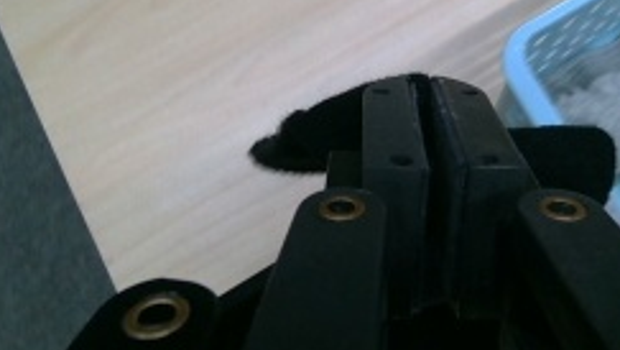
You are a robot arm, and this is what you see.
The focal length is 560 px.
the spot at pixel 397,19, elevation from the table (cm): 0
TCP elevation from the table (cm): 18
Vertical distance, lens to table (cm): 29
